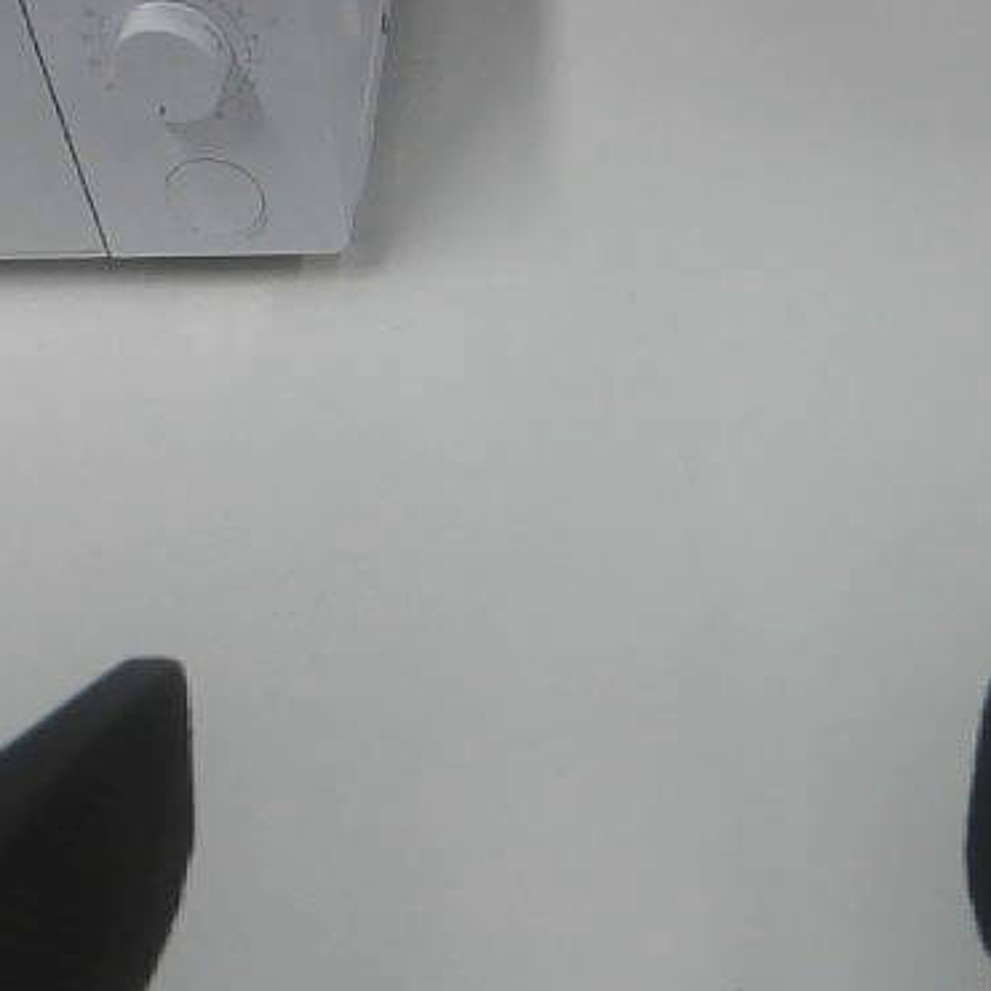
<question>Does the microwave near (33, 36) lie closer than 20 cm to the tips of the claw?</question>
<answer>No.</answer>
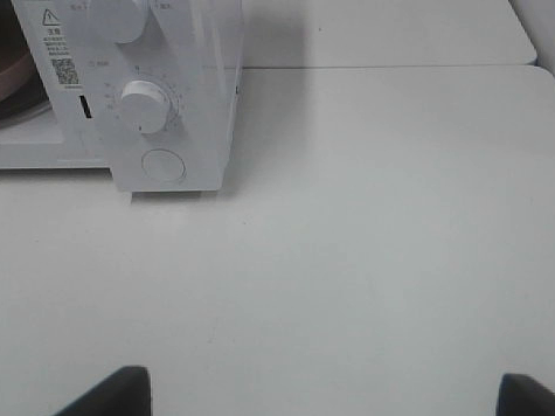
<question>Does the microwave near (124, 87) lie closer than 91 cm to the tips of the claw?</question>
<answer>Yes.</answer>
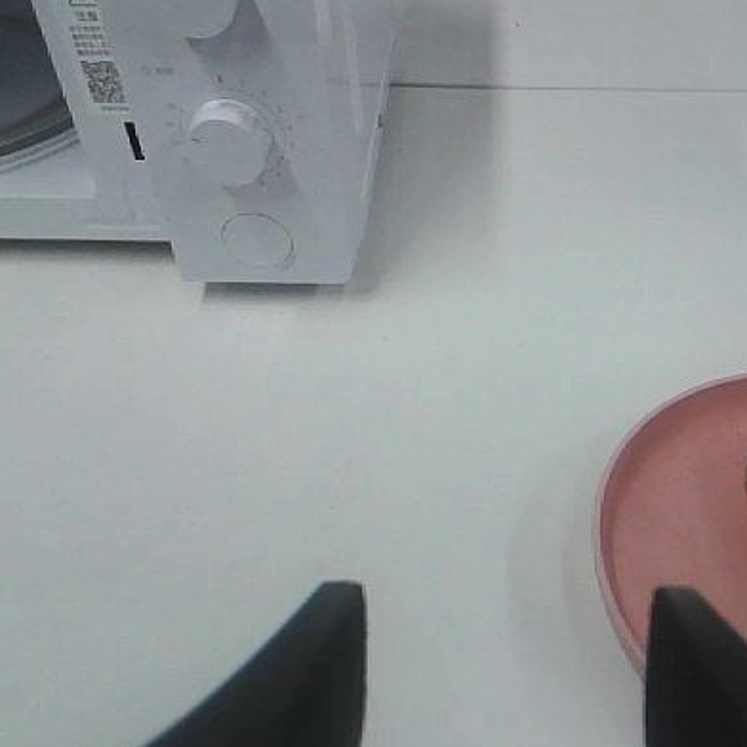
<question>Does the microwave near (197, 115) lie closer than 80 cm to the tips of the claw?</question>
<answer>Yes.</answer>
